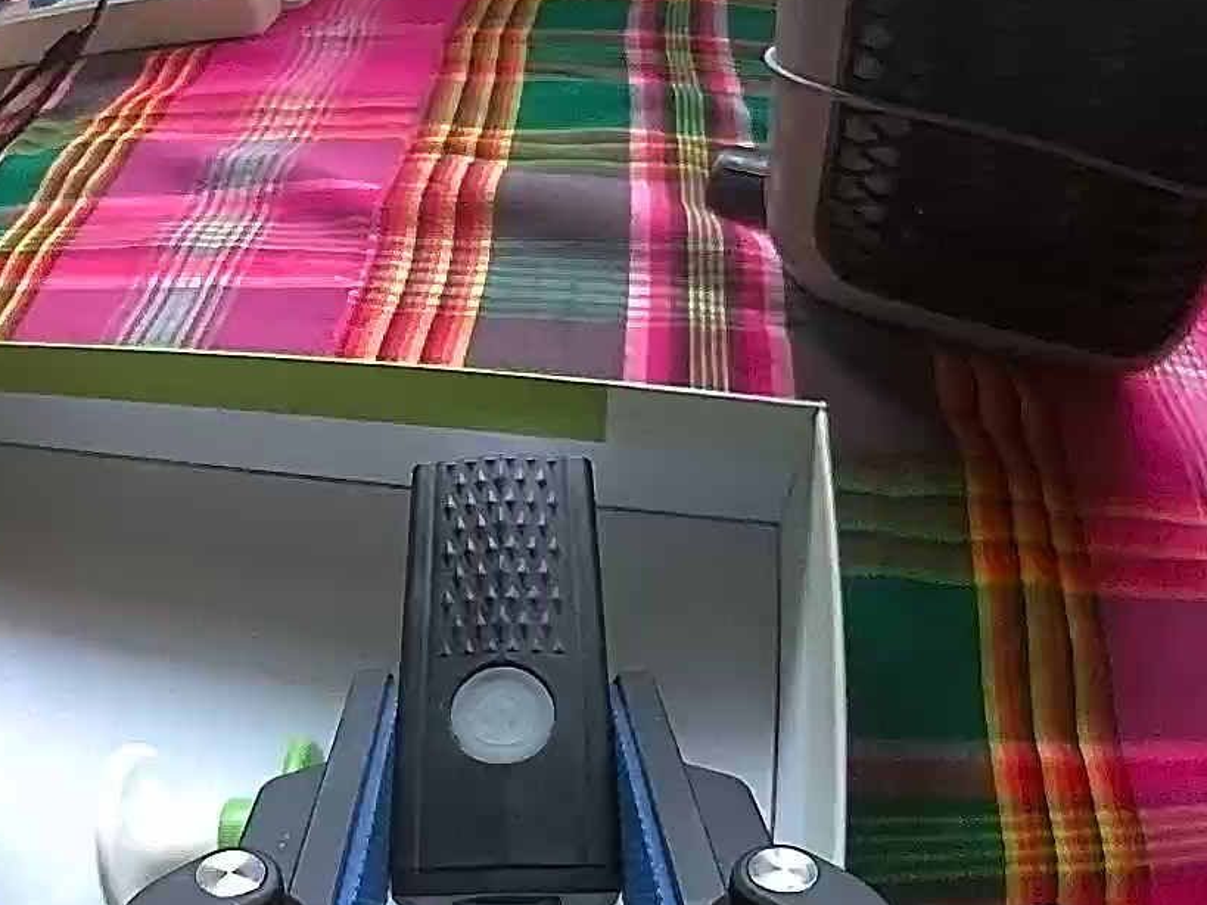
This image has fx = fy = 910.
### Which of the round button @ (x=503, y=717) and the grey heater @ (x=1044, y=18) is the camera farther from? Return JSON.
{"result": "grey heater"}

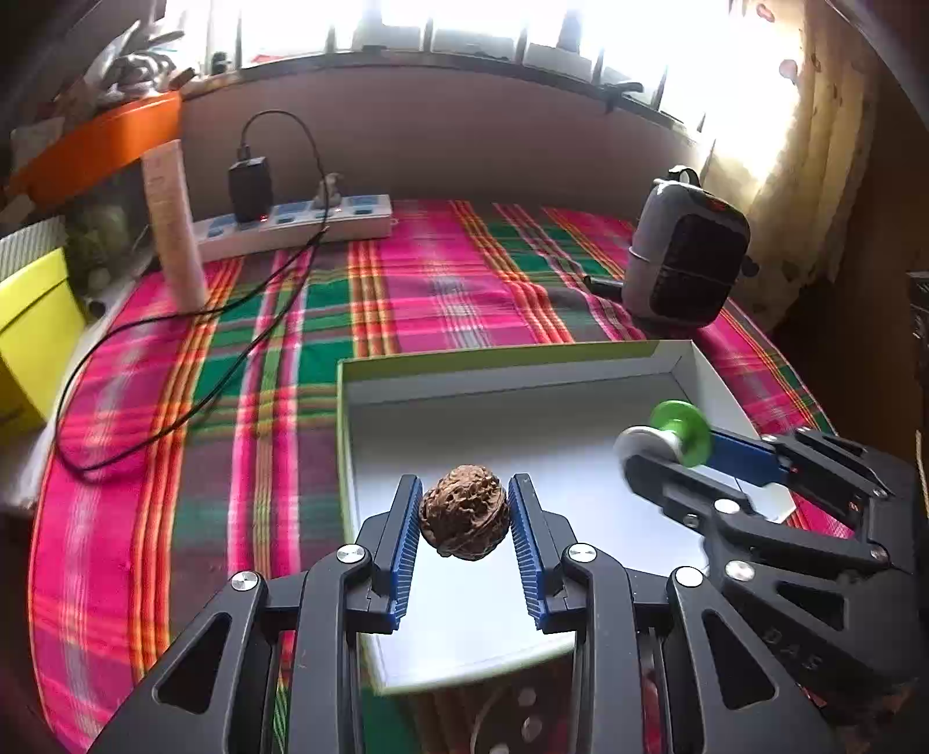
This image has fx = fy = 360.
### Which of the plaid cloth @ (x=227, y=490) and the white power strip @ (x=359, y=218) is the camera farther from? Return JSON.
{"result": "white power strip"}

